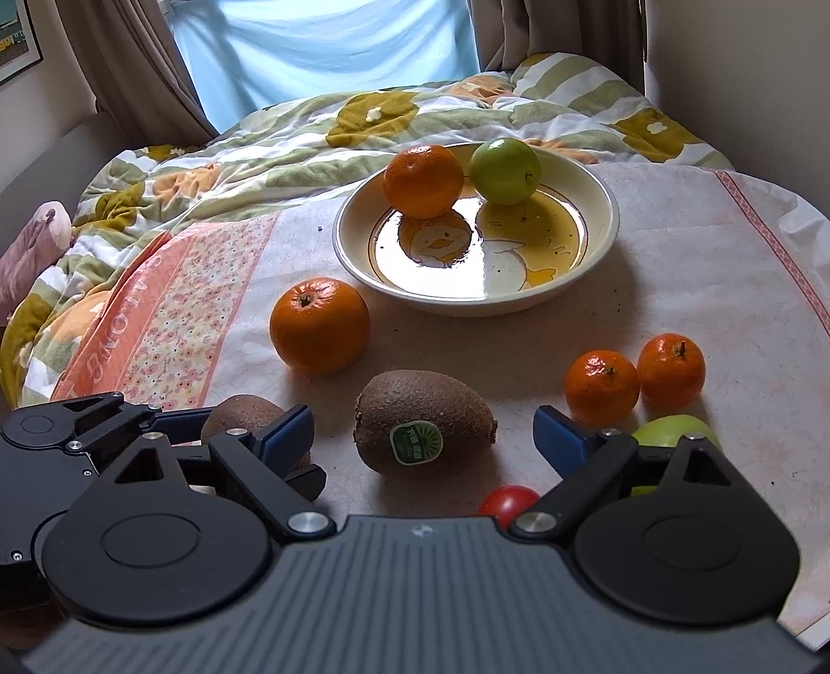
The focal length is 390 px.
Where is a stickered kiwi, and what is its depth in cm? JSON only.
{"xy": [423, 422], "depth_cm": 15.3}
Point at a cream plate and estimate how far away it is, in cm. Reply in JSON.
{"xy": [604, 249], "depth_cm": 20.4}
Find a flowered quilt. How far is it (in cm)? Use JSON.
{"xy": [259, 150], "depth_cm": 94.8}
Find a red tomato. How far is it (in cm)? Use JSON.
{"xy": [512, 501], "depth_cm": 13.9}
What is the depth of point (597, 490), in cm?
6.4
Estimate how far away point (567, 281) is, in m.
0.193
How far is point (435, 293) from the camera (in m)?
0.246
